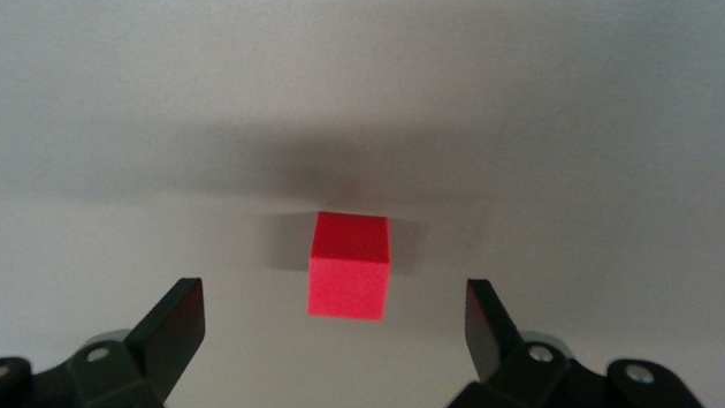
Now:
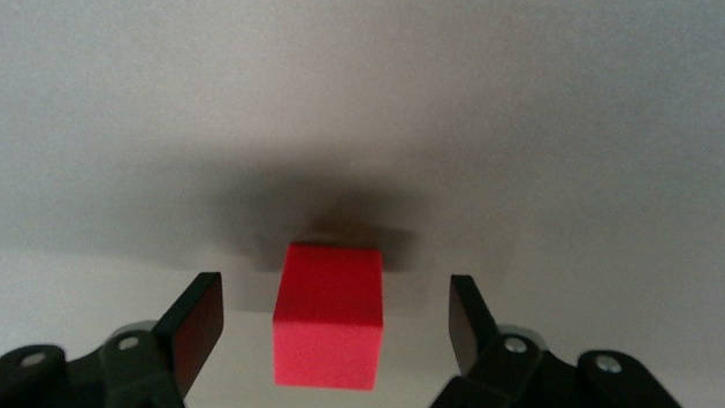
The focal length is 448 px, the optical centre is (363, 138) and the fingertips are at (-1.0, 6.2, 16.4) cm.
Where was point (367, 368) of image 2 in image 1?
[377, 299]
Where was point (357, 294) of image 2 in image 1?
[368, 243]
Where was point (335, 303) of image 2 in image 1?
[352, 248]
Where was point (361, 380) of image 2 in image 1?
[373, 311]
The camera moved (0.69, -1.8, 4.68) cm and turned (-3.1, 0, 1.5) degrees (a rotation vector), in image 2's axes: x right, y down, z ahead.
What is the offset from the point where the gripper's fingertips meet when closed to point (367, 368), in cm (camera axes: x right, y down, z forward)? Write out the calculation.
Same point in image 1: (377, 299)
Lens distortion: small
Without the rotation = (377, 299) rotated by (3.1, 0, -1.5) degrees = (381, 272)
Parallax in y = 272 - 368 = -96 px
Pixels from centre = 272 - 138 = 134 px
Depth = (focal length × move down - pixels from centre × move ahead) / parallax = (448 × (-1.8) - 134 × 4.68) / (-96) = (-806.4 - 627.12) / (-96) = -1433.52 / (-96) = 14.9 cm
Right of the camera = (x - centre x) × depth / focal length = (367 - 363) × 14.9 / 448 = 0.1 cm
Down from the camera = (y - centre y) × depth / focal length = (368 - 138) × 14.9 / 448 = 7.6 cm
From the fingertips = (right, down, depth) - fingertips = (0.1, 7.6, 14.9) - (-1.0, 6.2, 16.4) = (1.1, 1.4, -1.5) cm
Would closing now pinch that exact spot? maybe
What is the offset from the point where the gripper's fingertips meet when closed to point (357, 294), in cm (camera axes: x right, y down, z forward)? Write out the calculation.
Same point in image 1: (368, 243)
Lens distortion: small
Without the rotation = (368, 243) rotated by (3.1, 0, -1.5) degrees = (370, 218)
Parallax in y = 218 - 294 = -76 px
Pixels from centre = 218 - 138 = 80 px
Depth = (focal length × move down - pixels from centre × move ahead) / parallax = (448 × (-1.8) - 80 × 4.68) / (-76) = (-806.4 - 374.4) / (-76) = -1180.8 / (-76) = 15.5 cm
Right of the camera = (x - centre x) × depth / focal length = (357 - 363) × 15.5 / 448 = -0.2 cm
Down from the camera = (y - centre y) × depth / focal length = (294 - 138) × 15.5 / 448 = 5.4 cm
From the fingertips = (right, down, depth) - fingertips = (-0.2, 5.4, 15.5) - (-1.0, 6.2, 16.4) = (0.8, -0.8, -0.9) cm
Would closing now pinch that exact spot? yes
